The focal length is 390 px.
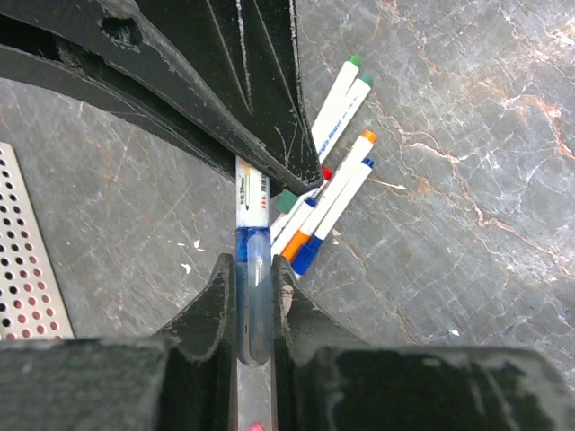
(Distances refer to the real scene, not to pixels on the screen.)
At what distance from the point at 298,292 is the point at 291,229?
0.203 m

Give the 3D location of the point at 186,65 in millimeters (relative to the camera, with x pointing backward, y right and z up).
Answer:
(-91, -24, 36)

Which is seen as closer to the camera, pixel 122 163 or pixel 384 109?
pixel 384 109

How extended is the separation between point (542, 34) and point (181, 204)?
304mm

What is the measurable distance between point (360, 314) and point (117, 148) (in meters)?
0.283

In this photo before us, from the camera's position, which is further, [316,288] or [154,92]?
[316,288]

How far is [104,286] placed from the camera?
38.9cm

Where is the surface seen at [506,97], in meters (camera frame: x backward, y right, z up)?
(-0.273, 0.149, 0.081)

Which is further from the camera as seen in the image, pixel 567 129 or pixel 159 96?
pixel 567 129

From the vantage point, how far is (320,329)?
3.21 inches

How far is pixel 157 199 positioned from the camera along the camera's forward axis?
0.367 m

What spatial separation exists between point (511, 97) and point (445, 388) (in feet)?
0.958

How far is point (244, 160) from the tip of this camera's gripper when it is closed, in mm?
47

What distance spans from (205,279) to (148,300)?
69mm

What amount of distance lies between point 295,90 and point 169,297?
0.940 ft

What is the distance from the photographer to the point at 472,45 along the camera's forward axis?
0.280 metres

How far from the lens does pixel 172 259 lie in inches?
14.24

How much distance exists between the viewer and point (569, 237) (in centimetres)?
26.1

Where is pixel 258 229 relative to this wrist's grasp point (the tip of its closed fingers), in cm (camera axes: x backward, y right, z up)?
(2.7, 0.2, 1.5)

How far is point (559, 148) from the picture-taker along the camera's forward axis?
26.4 centimetres

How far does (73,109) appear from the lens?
40.6cm

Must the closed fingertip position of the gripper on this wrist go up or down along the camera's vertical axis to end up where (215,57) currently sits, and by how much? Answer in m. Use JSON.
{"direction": "up", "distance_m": 0.062}

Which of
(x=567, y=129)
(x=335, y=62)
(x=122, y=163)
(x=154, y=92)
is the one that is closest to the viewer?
(x=154, y=92)

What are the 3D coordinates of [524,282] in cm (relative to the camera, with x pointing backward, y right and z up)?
(-26.9, 15.8, -4.5)

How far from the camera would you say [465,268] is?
281 mm

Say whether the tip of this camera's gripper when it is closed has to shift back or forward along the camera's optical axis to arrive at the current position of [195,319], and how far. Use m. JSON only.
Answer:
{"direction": "back", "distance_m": 0.061}

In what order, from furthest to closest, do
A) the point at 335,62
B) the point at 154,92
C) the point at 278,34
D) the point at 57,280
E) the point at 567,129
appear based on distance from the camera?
the point at 57,280, the point at 335,62, the point at 567,129, the point at 278,34, the point at 154,92
